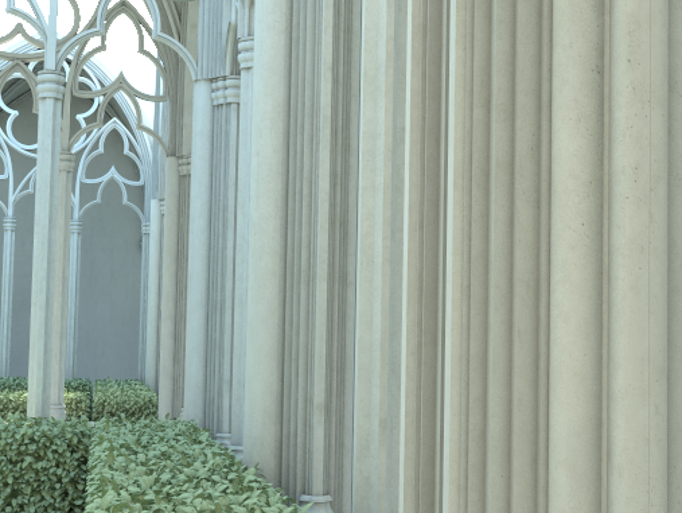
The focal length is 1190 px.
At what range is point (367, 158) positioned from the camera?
5021 mm

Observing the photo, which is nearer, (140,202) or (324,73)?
(324,73)

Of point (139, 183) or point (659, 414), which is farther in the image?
point (139, 183)

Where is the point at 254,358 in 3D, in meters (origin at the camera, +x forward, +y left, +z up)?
(6.47, 0.47, -0.56)

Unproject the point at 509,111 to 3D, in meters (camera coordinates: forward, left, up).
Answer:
(2.77, -0.39, 0.34)

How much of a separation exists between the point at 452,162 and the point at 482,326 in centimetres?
39

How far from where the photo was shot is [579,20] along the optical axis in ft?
8.80

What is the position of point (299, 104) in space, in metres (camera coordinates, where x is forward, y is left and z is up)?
(6.49, 0.23, 0.83)

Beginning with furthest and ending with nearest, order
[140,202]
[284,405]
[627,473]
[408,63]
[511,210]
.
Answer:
[140,202], [284,405], [408,63], [511,210], [627,473]

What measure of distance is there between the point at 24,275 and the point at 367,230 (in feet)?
77.9

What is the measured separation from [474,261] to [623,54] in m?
0.57

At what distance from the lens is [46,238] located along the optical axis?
35.4 feet

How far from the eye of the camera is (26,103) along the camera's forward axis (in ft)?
91.3

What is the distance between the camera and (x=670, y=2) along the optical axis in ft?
8.93

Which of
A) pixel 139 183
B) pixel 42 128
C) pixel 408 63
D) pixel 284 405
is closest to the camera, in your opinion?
pixel 408 63

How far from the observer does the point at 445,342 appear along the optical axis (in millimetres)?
2816

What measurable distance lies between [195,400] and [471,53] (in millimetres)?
8458

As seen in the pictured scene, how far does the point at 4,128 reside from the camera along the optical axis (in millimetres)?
27688

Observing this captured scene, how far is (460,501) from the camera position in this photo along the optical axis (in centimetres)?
273

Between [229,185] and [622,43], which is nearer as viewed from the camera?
[622,43]

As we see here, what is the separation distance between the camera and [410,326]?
3180mm

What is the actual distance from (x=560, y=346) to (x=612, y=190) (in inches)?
14.2

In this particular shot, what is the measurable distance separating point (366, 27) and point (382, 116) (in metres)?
0.40
